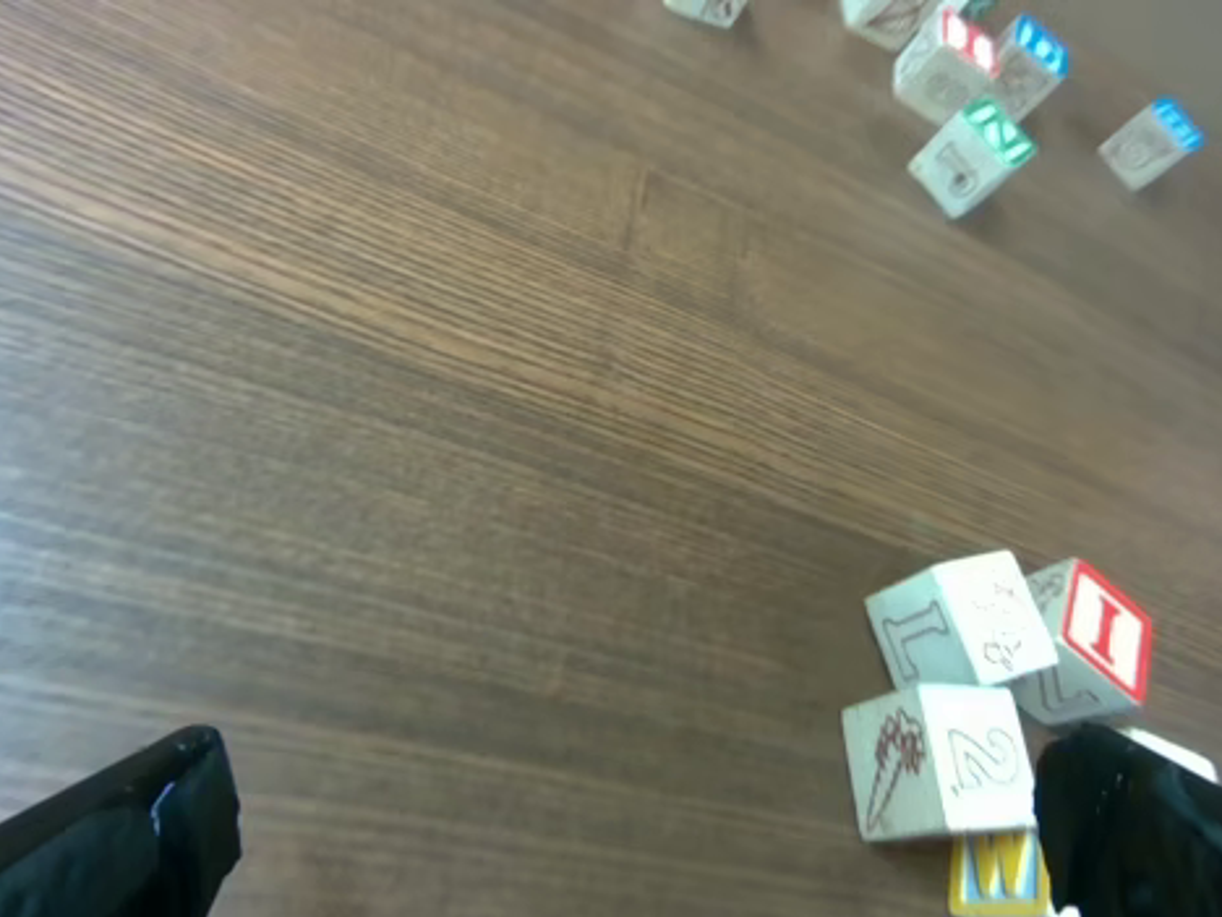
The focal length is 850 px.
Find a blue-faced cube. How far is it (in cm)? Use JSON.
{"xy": [1158, 139], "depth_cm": 41.7}
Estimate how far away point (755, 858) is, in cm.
18.0
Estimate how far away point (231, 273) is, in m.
0.184
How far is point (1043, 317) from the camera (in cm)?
33.3
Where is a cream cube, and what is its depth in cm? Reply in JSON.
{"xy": [1100, 625], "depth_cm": 21.9}
